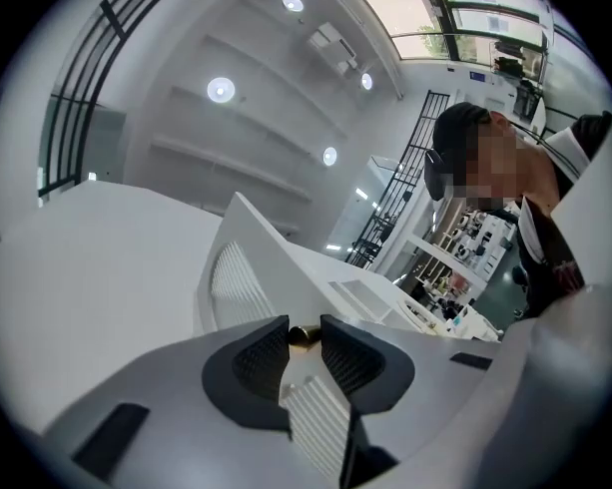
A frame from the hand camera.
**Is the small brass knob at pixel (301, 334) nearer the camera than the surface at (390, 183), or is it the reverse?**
the small brass knob at pixel (301, 334)

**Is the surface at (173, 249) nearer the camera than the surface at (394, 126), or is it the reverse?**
the surface at (173, 249)

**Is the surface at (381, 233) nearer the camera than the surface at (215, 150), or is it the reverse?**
the surface at (215, 150)

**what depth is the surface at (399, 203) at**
4.19 metres

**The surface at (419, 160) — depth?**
3.55 metres

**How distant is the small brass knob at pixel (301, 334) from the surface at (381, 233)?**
4.96 metres

